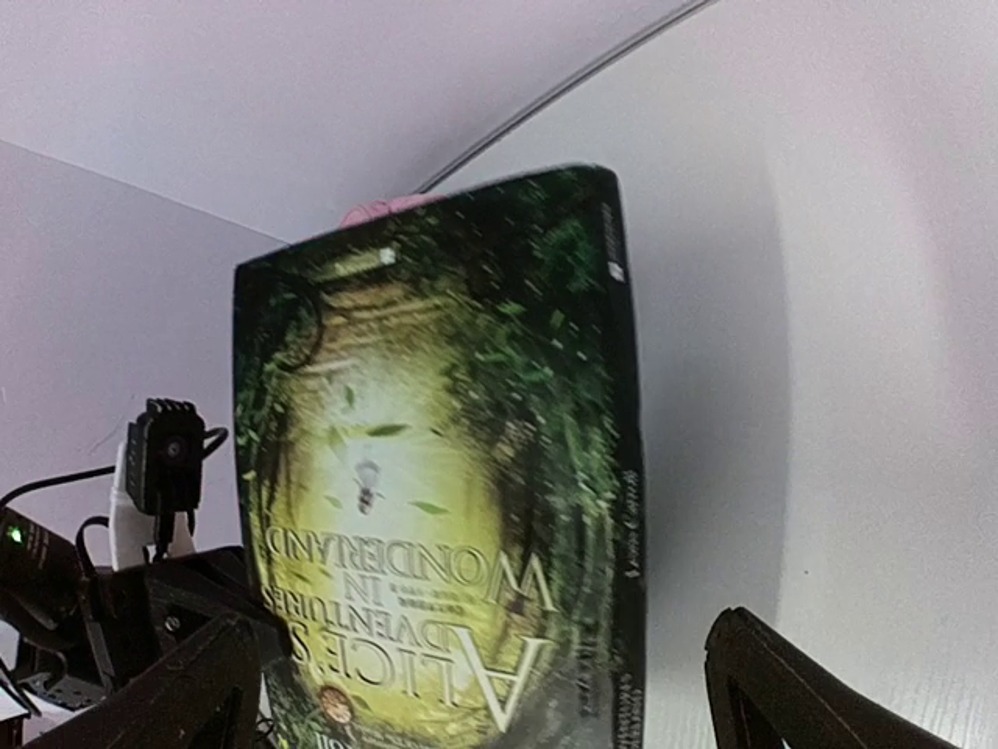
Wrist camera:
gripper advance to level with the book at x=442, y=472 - 2.6 inches.
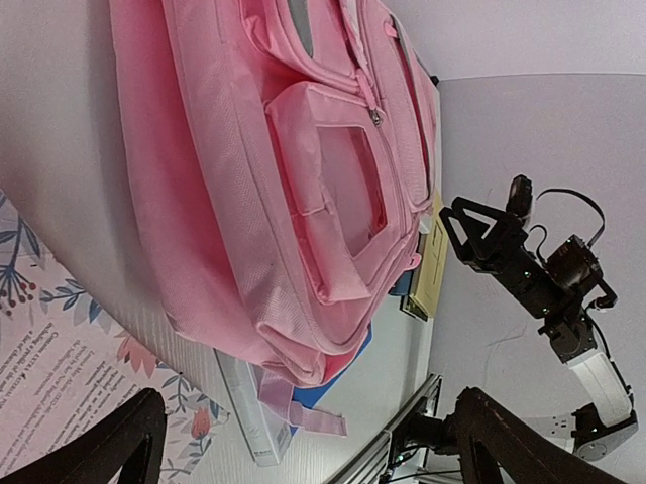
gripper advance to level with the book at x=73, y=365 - 1.0 inches.
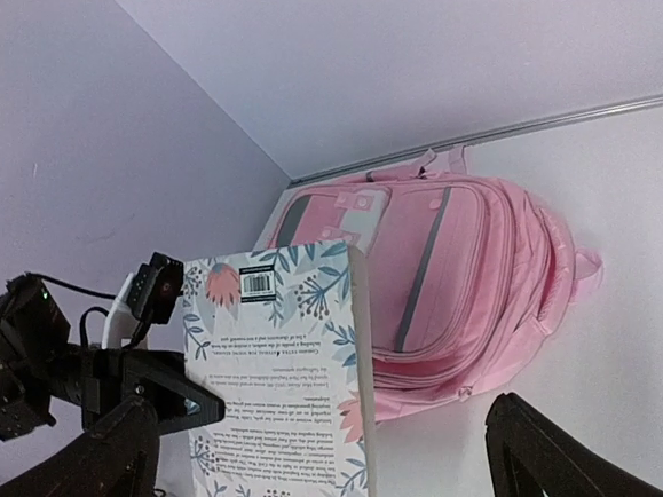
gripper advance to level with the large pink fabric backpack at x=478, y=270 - 10.0 inches.
